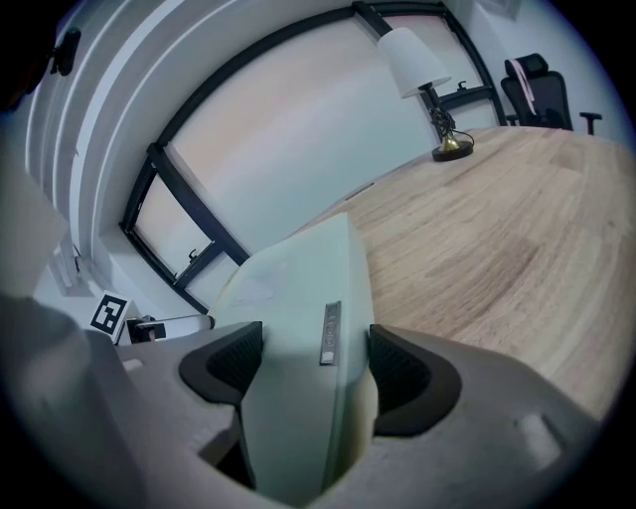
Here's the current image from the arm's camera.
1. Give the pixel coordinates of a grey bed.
I can't see the grey bed here.
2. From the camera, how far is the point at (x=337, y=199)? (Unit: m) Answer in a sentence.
The distance from the camera to the point at (x=337, y=199) is 0.894 meters.
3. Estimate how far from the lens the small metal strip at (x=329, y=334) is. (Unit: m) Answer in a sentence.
From the look of it, the small metal strip at (x=329, y=334) is 0.083 meters from the camera.
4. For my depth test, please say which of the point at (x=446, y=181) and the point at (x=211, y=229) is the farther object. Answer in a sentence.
As for the point at (x=446, y=181) and the point at (x=211, y=229), the farther away is the point at (x=211, y=229).
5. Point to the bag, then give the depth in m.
I can't find the bag in this picture.
